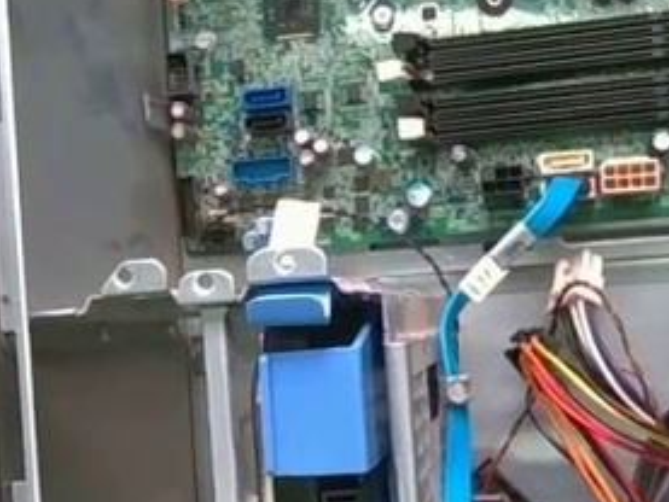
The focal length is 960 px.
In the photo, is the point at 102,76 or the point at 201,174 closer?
the point at 102,76

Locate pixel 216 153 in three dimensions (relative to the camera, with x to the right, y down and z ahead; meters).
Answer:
(-0.044, -0.036, 0.362)

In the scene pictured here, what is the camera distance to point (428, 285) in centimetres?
34.4

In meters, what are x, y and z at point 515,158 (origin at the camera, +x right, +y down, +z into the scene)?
(0.064, -0.032, 0.337)

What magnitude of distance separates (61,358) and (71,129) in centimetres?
7.1

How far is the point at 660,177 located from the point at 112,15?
0.194m

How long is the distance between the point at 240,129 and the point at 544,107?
111mm

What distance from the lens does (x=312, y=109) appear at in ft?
1.158

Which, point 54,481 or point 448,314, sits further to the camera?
point 448,314

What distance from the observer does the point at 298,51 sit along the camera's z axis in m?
0.357

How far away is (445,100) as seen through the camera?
13.32 inches

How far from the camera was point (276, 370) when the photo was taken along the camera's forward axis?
0.667 ft

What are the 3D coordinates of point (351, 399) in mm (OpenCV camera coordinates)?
(4, 31, 200)

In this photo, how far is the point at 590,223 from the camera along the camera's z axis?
33.5 cm

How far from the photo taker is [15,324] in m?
0.206

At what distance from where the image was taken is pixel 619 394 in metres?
0.306

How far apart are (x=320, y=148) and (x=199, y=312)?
0.136 metres

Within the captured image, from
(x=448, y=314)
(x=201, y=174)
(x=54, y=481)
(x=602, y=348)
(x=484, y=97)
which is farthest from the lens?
(x=201, y=174)

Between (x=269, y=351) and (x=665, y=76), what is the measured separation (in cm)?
18.9

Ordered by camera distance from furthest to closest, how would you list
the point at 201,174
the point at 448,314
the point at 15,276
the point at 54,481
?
the point at 201,174 → the point at 448,314 → the point at 54,481 → the point at 15,276

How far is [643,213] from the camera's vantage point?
32.8 cm

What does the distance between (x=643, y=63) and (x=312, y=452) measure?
0.646 ft

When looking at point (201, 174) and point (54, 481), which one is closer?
point (54, 481)
